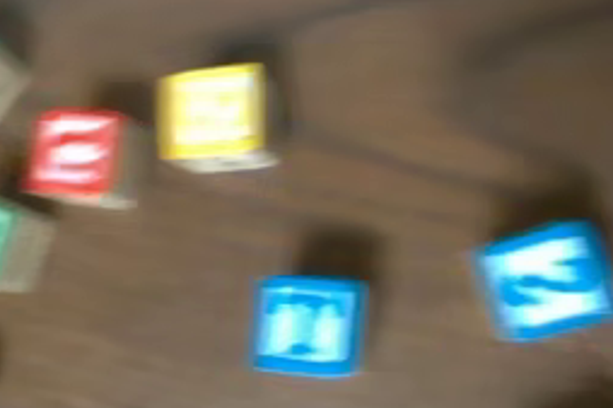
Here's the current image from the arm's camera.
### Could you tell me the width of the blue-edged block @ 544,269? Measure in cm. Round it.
4cm

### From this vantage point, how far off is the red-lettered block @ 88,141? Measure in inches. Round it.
11in

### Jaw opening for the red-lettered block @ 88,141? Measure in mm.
43mm

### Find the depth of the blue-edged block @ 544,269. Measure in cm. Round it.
23cm

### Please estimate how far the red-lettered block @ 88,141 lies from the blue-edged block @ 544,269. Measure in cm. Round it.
16cm

